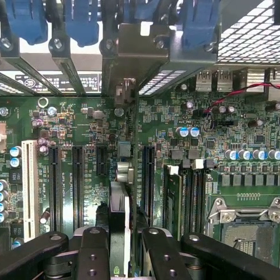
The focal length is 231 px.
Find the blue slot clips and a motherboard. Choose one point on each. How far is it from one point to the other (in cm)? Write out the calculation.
Blue slot clips: pixel (81, 21), depth ≈ 8.0 cm
Motherboard: pixel (203, 152), depth ≈ 20.6 cm
Difference in the image plane ≈ 10.8 cm
Depth difference = 20.6 - 8.0 = 12.6 cm
Total distance = √(difference in the image plane² + depth difference²) = √(10.8² + 12.6²) = 16.6 cm
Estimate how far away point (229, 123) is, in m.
0.197
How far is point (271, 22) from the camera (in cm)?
9.9
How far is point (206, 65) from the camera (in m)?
0.099
